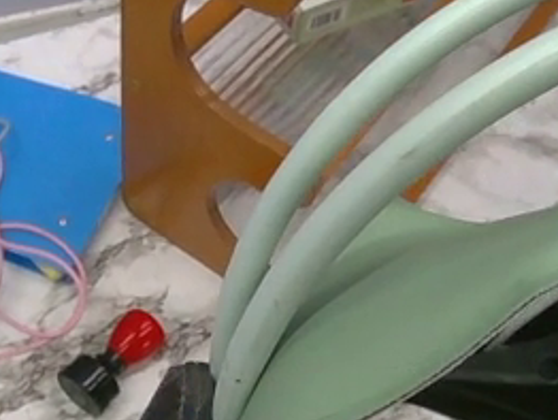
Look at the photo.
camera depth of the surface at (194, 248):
26 inches
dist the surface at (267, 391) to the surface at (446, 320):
1 inch
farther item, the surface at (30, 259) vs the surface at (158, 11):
the surface at (30, 259)
